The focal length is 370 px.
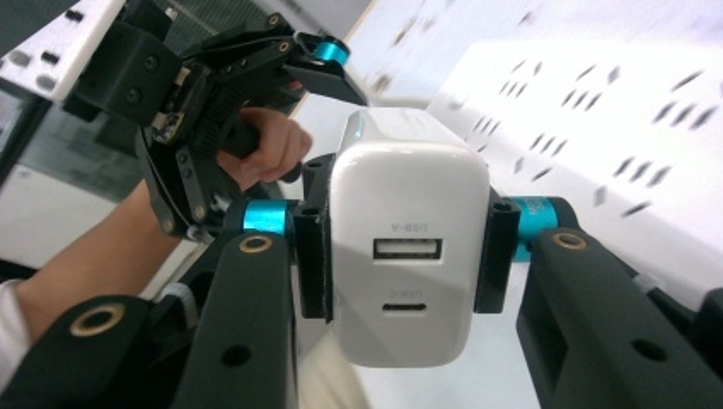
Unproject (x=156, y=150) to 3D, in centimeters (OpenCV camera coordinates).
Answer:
(-11.3, -2.9, 20.4)

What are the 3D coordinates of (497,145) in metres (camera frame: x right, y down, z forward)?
(0.072, -0.031, 0.195)

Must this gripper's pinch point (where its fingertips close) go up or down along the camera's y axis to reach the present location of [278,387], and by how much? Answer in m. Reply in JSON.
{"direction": "down", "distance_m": 0.016}

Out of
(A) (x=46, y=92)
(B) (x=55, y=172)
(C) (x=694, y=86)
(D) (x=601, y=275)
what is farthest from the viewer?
(B) (x=55, y=172)

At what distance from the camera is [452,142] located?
0.262 feet

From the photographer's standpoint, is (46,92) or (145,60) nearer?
(46,92)

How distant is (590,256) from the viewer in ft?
0.237

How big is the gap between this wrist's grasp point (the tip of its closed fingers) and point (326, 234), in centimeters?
3.1

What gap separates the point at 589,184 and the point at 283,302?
0.460ft

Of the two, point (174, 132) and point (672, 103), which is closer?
point (672, 103)

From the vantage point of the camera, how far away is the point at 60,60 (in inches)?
6.41

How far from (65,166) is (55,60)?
2956mm

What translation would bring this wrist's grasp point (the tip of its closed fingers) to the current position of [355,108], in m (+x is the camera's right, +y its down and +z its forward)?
(-0.015, -0.112, 0.296)

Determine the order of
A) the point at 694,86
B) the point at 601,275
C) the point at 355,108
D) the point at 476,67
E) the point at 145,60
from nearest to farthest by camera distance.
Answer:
the point at 601,275
the point at 694,86
the point at 145,60
the point at 476,67
the point at 355,108

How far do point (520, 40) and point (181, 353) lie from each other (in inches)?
11.31

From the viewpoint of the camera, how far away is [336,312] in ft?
0.297

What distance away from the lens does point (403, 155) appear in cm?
7.7

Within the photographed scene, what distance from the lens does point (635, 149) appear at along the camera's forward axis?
14.3 centimetres

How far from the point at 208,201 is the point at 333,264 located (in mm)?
115

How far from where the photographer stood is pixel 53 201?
250.1cm

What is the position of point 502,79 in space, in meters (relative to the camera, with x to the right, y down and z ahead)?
(0.082, -0.073, 0.215)

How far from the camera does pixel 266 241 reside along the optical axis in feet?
0.259

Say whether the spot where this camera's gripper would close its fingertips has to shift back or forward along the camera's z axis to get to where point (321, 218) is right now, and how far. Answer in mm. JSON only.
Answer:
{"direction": "back", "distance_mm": 27}

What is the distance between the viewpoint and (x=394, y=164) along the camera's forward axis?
0.252 ft

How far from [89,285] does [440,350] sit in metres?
0.325

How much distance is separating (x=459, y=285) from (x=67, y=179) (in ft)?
10.354
